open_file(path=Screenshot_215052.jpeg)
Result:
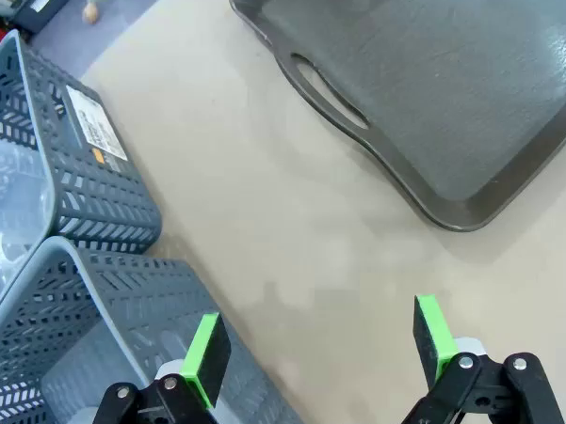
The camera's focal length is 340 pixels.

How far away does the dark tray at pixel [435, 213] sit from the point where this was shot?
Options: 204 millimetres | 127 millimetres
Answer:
204 millimetres
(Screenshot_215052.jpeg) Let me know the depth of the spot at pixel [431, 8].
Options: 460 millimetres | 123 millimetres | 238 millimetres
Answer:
238 millimetres
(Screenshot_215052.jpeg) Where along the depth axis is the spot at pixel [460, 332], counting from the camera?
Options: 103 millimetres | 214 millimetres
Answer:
214 millimetres
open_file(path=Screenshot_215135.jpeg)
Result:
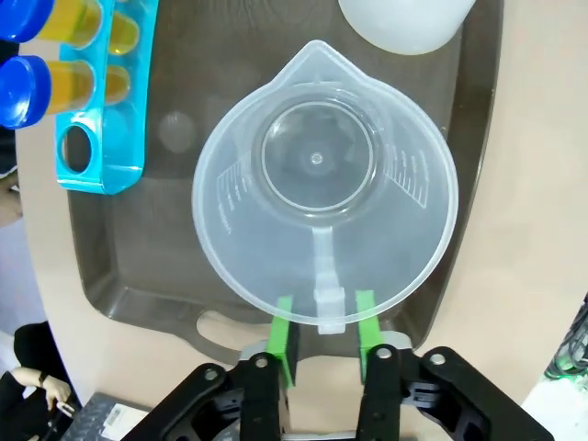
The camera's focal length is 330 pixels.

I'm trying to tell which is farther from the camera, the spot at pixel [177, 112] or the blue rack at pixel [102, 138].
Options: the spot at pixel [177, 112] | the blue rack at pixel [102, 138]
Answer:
the spot at pixel [177, 112]
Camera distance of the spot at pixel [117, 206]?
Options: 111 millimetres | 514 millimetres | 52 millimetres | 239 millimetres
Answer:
239 millimetres
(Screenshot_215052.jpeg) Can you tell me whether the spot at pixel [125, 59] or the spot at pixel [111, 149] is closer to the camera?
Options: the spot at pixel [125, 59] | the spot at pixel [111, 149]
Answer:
the spot at pixel [111, 149]
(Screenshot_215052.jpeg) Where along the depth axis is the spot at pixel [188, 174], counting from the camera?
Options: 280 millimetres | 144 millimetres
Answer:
280 millimetres
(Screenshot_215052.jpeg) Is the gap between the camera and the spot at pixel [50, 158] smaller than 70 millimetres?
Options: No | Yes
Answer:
No
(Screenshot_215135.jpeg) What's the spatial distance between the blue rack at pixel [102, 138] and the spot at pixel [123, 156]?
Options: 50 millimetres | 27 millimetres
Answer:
27 millimetres
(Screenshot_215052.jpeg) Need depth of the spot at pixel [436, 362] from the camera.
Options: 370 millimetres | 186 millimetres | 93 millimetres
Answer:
93 millimetres
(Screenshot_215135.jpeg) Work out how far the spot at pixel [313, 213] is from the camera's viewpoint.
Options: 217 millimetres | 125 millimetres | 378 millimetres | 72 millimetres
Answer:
217 millimetres
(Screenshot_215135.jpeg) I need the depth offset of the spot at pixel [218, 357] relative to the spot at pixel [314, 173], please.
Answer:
33 millimetres
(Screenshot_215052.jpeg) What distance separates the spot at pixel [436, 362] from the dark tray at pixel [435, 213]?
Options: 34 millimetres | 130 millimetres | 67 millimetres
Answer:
130 millimetres
